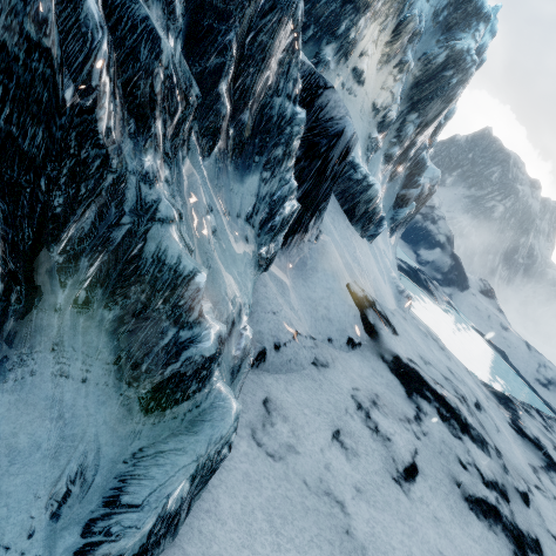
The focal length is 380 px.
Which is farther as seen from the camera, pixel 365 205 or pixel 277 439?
pixel 365 205

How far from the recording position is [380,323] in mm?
9913

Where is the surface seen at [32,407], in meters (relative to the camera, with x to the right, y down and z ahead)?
(-1.44, 0.77, 2.23)

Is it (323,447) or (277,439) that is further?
(323,447)

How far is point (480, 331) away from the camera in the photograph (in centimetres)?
3711

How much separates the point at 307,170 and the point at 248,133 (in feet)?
5.71

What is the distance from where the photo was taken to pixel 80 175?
7.55ft

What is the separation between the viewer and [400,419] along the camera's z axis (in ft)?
22.5

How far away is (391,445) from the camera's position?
5945mm

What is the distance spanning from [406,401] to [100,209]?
23.5 feet

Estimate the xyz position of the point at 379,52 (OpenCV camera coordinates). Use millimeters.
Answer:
(3895, -8553, 14564)

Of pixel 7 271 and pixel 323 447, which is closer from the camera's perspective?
pixel 7 271

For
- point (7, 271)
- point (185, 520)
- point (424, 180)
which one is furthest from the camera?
point (424, 180)

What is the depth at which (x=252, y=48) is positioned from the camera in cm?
444

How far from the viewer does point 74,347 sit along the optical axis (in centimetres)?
244

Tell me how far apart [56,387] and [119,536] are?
0.98 metres

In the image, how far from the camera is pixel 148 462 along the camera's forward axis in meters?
2.57

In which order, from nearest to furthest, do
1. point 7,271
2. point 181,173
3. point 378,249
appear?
1. point 7,271
2. point 181,173
3. point 378,249

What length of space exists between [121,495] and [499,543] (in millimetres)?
6981

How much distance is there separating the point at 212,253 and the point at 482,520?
6.72 m

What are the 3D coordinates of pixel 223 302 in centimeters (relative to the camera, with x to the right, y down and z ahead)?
(-56, 26, 392)

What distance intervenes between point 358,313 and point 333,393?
3.52 metres

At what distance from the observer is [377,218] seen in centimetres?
1329
